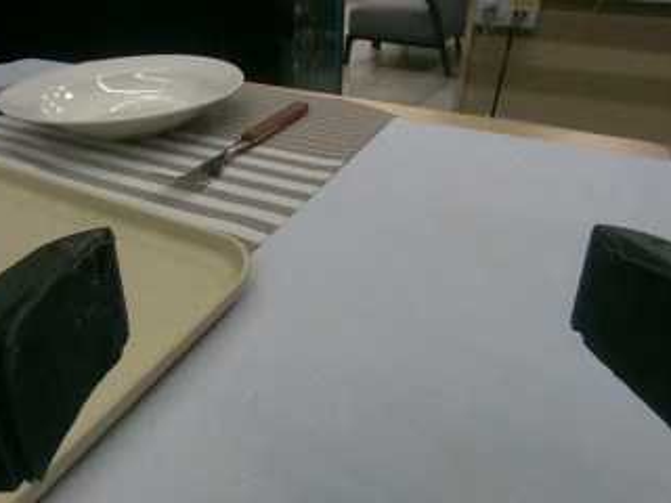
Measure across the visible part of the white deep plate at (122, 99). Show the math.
True span ~ 19.1 cm
Opposite edges: (3, 110), (237, 87)
Span in the image = sqrt((237 - 3)**2 + (110 - 87)**2) = 235 px
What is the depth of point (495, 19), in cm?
130.1
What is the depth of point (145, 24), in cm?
120.0
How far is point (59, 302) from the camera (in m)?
0.068
